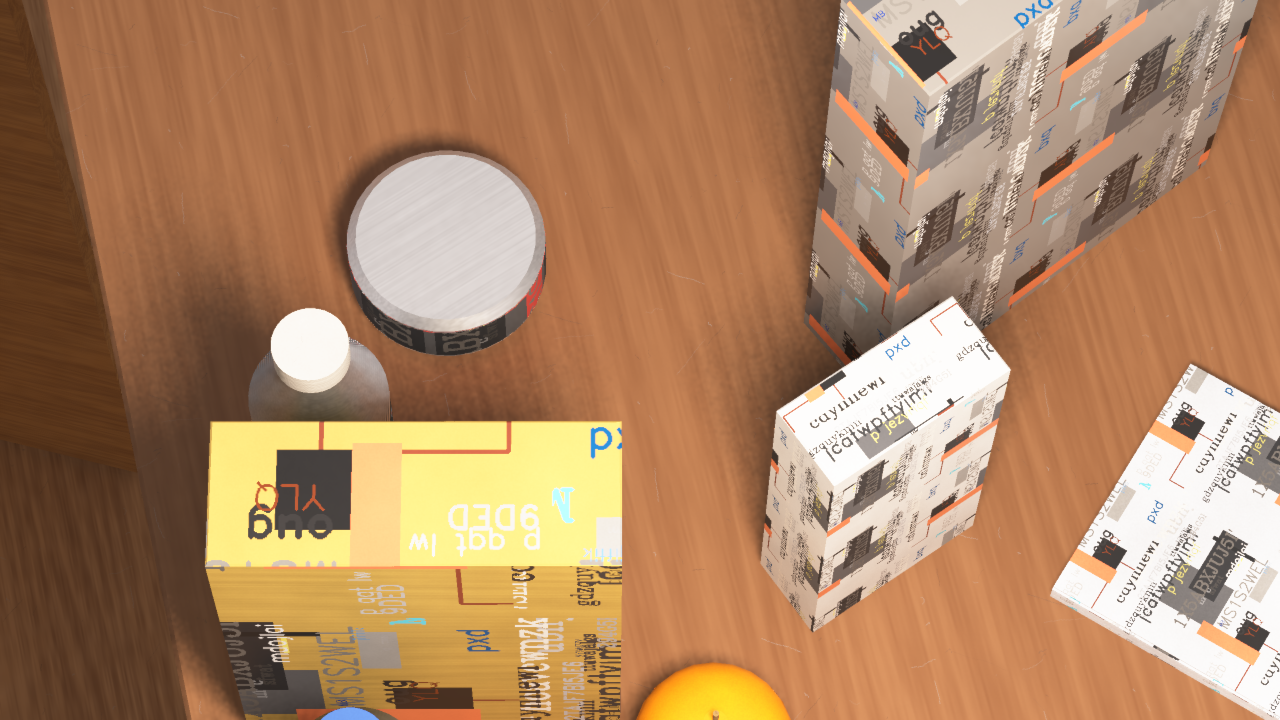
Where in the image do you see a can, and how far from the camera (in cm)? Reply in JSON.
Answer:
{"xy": [447, 253], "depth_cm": 174.8}

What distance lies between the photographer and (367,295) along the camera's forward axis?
5.723ft

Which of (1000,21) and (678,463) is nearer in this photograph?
(1000,21)

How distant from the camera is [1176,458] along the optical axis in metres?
1.742

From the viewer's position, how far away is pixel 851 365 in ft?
5.175

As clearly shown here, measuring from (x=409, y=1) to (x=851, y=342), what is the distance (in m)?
0.265

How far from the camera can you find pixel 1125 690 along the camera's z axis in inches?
67.44

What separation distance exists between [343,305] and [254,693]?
19.7cm

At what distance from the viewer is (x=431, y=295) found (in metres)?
1.741

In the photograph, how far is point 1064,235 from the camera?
174.3cm

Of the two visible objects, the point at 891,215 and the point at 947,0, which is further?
the point at 891,215

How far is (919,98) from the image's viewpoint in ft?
4.886

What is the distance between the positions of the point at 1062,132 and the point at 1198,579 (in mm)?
217

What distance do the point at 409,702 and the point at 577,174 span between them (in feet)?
0.864

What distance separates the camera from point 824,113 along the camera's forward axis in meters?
1.814

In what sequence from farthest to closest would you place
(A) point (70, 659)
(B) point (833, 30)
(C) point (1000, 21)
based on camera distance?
(A) point (70, 659) → (B) point (833, 30) → (C) point (1000, 21)

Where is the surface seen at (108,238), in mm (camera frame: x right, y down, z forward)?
(-232, -53, 1788)

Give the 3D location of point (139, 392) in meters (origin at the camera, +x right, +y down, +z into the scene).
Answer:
(-0.215, 0.014, 1.760)
